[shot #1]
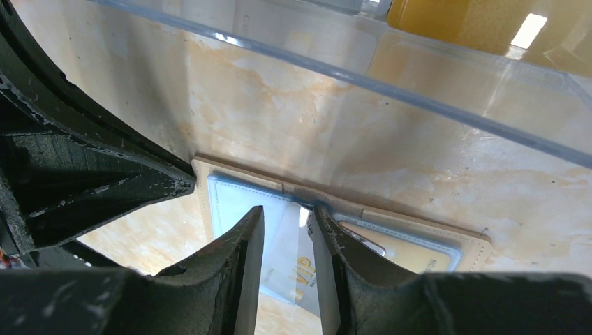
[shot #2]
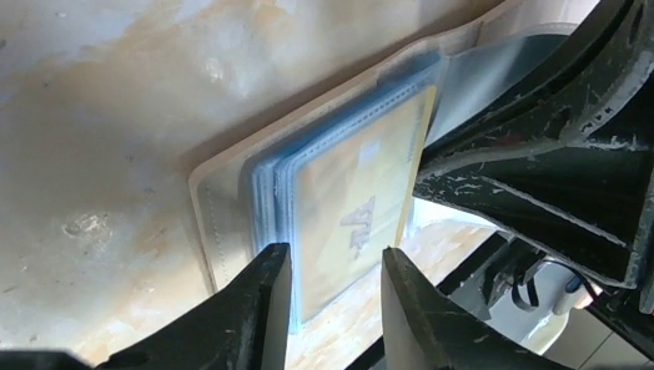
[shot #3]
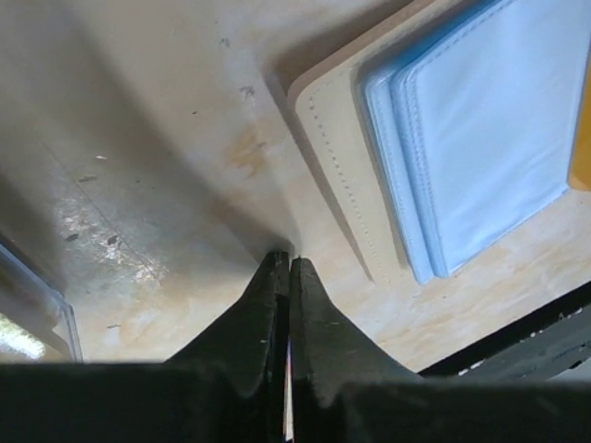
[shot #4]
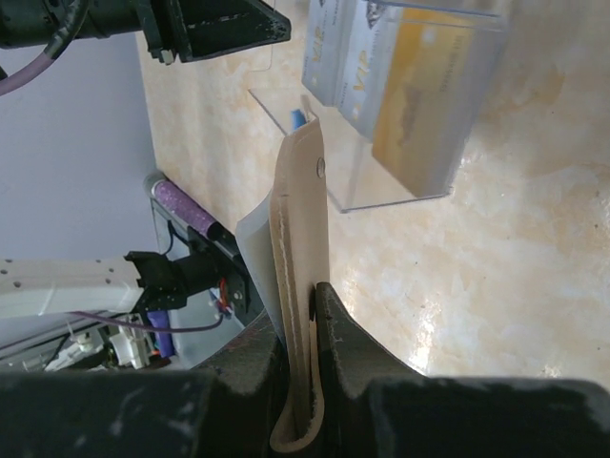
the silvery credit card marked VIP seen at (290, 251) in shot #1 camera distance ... 0.183 meters
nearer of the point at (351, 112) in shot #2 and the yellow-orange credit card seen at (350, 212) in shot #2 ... the point at (351, 112) in shot #2
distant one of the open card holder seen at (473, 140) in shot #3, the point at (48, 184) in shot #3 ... the open card holder seen at (473, 140) in shot #3
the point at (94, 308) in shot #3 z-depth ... 0.135 meters
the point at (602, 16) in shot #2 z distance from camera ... 0.133 meters
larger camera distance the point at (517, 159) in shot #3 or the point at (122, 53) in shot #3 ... the point at (517, 159) in shot #3
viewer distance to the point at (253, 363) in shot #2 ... 0.087 meters
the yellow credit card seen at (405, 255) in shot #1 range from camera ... 0.154 meters
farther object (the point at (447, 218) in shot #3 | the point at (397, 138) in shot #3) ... the point at (447, 218) in shot #3
